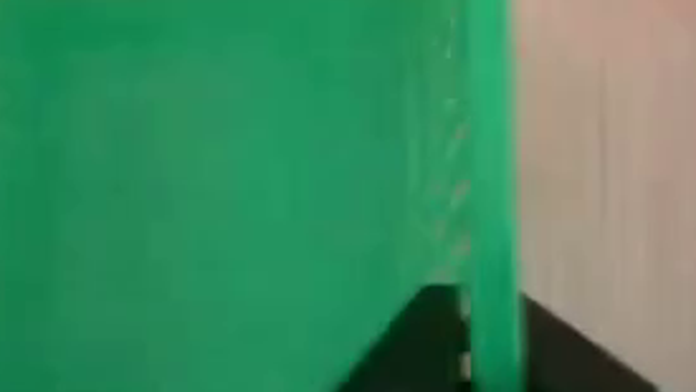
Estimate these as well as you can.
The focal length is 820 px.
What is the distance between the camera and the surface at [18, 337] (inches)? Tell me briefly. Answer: Looks like 6.5 inches.
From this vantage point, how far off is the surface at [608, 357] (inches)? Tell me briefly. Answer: That's 3.2 inches.
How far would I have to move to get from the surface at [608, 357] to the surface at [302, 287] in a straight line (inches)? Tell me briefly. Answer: 3.4 inches or so.
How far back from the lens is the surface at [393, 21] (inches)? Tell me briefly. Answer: It's about 6.8 inches away.
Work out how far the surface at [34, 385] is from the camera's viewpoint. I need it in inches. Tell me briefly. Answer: Somewhere near 6.4 inches.
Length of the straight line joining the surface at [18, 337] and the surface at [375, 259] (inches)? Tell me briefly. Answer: Approximately 2.9 inches.
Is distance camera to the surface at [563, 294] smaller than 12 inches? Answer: Yes
